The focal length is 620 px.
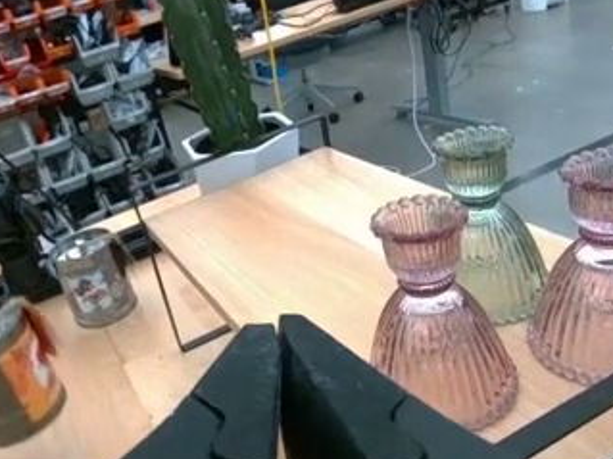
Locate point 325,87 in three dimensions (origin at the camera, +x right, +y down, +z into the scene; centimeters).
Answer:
(11.3, -94.5, 423.5)

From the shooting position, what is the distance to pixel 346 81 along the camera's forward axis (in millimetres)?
4277

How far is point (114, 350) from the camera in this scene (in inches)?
25.21

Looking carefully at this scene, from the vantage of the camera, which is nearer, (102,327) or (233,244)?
(233,244)

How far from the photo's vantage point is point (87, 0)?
2176mm

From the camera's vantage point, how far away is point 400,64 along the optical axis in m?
4.365

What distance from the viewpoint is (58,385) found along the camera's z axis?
18.83 inches

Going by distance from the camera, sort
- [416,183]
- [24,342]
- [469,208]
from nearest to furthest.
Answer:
[469,208]
[24,342]
[416,183]

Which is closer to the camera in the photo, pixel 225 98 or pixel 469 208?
pixel 469 208

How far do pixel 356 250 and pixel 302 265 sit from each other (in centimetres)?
3.9

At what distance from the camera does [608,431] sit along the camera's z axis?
270 millimetres

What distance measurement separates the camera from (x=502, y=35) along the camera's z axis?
178.90 inches

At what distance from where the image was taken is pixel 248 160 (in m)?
0.665

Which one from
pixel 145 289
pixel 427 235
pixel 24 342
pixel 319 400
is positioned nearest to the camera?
pixel 319 400

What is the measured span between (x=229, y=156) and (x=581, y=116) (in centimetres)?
275.1

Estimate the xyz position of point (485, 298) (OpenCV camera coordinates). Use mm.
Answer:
(93, 37, 347)

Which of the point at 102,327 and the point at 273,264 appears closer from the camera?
the point at 273,264

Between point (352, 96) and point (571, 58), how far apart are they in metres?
1.240

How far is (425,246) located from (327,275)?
0.160m

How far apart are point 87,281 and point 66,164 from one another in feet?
6.147

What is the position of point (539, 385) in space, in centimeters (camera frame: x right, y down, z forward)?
(10.3, 7.0, 29.8)

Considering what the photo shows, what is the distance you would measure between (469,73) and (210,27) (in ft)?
11.618

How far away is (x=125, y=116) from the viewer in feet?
7.805
